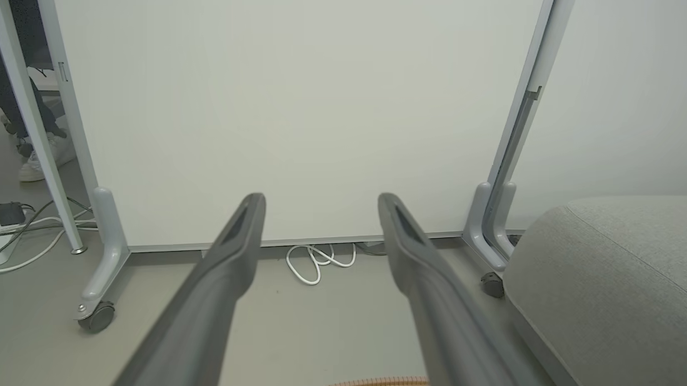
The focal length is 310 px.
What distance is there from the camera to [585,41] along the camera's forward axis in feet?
2.256

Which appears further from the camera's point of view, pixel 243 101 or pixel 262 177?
pixel 262 177

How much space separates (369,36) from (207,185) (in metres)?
0.484

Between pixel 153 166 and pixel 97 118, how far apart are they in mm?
139

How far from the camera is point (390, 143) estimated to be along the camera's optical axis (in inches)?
28.67

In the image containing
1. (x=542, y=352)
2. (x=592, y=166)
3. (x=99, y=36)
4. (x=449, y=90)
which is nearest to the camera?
(x=99, y=36)

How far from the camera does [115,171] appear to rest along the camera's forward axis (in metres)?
0.637

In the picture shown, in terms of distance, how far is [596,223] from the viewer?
19.84 inches

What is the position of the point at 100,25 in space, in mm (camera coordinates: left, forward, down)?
(437, 504, -302)

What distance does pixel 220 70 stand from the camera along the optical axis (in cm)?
58.0

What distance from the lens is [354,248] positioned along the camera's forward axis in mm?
915

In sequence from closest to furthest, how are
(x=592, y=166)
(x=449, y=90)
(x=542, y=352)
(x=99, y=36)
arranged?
(x=99, y=36)
(x=542, y=352)
(x=449, y=90)
(x=592, y=166)

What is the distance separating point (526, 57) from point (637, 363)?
0.608m

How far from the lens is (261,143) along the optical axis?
2.195 ft

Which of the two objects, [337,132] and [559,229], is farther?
[337,132]

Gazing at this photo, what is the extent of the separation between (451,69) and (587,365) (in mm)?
588

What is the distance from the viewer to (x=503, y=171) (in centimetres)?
83.4

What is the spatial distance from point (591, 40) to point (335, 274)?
84.2cm

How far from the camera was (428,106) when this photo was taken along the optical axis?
2.295 ft

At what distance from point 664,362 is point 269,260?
0.767m

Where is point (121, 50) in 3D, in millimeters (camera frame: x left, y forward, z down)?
(414, 529, -265)

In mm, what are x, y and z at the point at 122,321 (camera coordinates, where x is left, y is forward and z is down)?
(479, 638, 281)

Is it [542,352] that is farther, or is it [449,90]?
[449,90]
